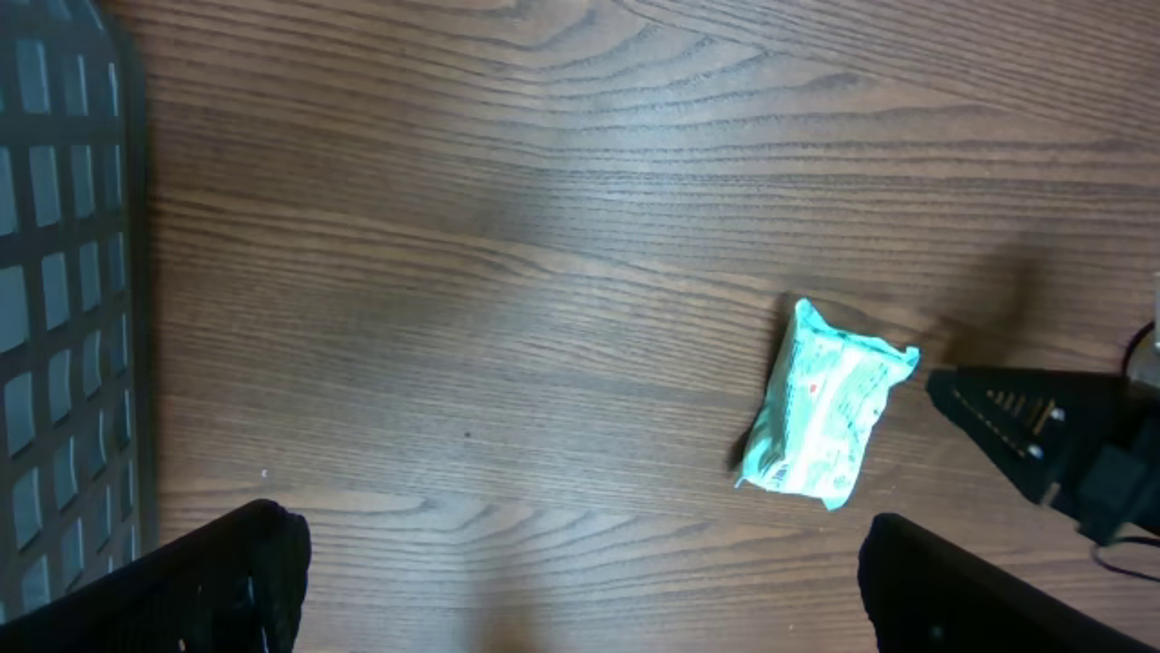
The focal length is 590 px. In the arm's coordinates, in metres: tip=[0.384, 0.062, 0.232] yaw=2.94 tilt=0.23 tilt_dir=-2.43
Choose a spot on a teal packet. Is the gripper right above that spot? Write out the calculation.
Teal packet: at (840, 369)
Where the gripper would land: (518, 272)
Gap right in the image ≈ 0.185 m
Gap up in the image ≈ -0.055 m
Image right, in the arm's axes = (cos(yaw), sin(yaw)) = (cos(2.94), sin(2.94)) = (-0.980, 0.200)
Image up, in the arm's axes = (-sin(yaw), cos(yaw)) = (-0.200, -0.980)
Move = gap right · image right + gap up · image up = 0.185 · (-0.980, 0.200) + (-0.055) · (-0.200, -0.980) = (-0.170, 0.091) m
New position = tip + move = (0.384, 0.062) + (-0.170, 0.091) = (0.214, 0.153) m
Distance to move = √((-0.170)² + 0.091²) = 0.193 m
Lined up (within 0.02 m)? 0.193 ≥ 0.02, so no
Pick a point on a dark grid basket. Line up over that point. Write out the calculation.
Dark grid basket: at (78, 497)
Where the gripper would land: (518, 272)
Gap right in the image ≈ -0.181 m
Gap up in the image ≈ -0.073 m
Image right, in the arm's axes = (cos(yaw), sin(yaw)) = (cos(2.94), sin(2.94)) = (-0.980, 0.200)
Image up, in the arm's axes = (-sin(yaw), cos(yaw)) = (-0.200, -0.980)
Move = gap right · image right + gap up · image up = -0.181 · (-0.980, 0.200) + (-0.073) · (-0.200, -0.980) = (0.192, 0.035) m
New position = tip + move = (0.384, 0.062) + (0.192, 0.035) = (0.576, 0.097) m
Distance to move = √(0.192² + 0.035²) = 0.195 m
Lined up before the move (within 0.02 m)? 0.195 ≥ 0.02, so no
